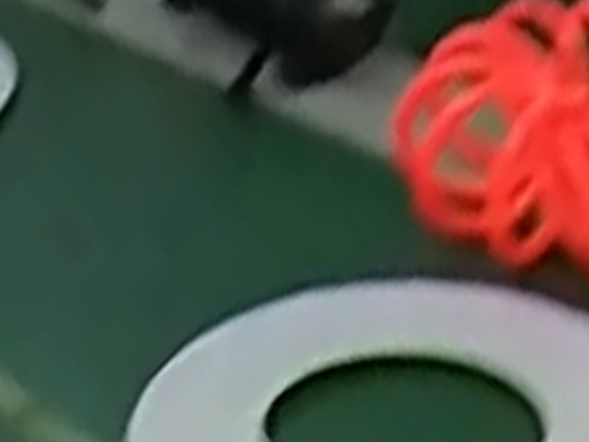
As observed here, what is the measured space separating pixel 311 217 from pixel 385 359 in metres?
0.289

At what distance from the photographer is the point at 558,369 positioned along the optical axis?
68.8 cm

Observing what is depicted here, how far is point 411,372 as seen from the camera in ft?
2.290

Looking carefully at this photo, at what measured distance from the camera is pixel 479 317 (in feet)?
2.301

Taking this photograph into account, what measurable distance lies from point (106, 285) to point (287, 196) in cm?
10.2

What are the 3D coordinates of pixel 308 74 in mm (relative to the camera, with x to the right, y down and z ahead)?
(7, -71, 939)

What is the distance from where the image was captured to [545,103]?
30.36 inches

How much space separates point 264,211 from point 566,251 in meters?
0.222

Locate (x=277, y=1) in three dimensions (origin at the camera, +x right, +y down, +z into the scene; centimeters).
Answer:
(-0.8, -10.8, 95.8)

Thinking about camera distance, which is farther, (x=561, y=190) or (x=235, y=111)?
(x=235, y=111)

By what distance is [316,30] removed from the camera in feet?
3.080

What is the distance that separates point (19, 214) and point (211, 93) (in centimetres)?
11.0

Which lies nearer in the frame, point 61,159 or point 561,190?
point 561,190

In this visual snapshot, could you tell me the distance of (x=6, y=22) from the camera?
949mm

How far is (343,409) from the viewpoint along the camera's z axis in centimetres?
69.4

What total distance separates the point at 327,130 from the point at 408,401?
0.949ft

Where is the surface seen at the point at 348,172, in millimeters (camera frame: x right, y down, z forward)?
(27, -24, 974)

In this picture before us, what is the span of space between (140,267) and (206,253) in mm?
34

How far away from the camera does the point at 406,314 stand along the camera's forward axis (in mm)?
705

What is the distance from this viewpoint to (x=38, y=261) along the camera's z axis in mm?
950
